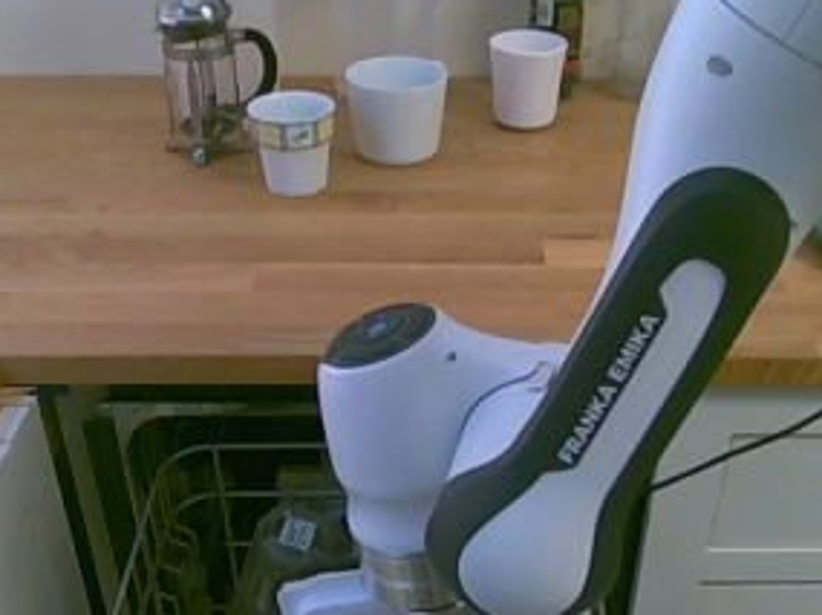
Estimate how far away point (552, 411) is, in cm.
53.8
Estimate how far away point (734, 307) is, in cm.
50.2
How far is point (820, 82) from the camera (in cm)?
47.9
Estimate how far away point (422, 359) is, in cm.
62.8
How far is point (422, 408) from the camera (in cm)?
63.8
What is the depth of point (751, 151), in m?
0.49
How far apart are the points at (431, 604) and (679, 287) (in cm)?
28.4
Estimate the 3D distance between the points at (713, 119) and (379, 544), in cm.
31.4
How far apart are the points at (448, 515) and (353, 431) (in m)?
0.09
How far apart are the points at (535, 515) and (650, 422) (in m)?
0.07
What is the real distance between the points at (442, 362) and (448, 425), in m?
0.04
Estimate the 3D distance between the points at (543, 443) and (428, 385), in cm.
11.1
